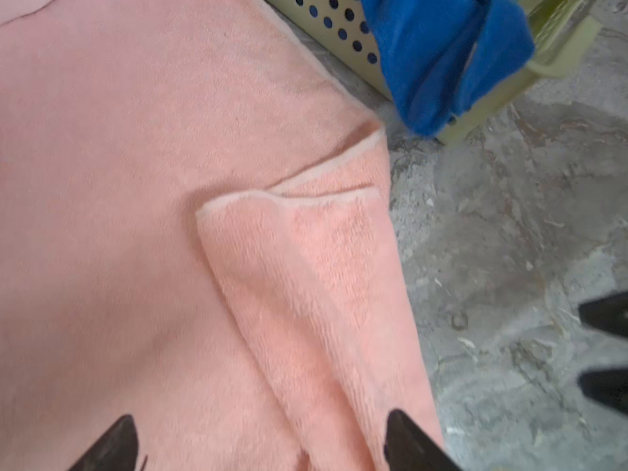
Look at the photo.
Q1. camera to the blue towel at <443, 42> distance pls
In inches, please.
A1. Roughly 7.8 inches

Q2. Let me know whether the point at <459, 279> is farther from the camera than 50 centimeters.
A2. No

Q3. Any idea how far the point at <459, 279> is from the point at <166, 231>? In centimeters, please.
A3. Roughly 21.2 centimeters

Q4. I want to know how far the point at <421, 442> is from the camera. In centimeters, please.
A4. Roughly 8.0 centimeters

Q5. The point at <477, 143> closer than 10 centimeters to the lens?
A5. No

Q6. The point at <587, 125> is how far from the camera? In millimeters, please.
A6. Roughly 326 millimeters

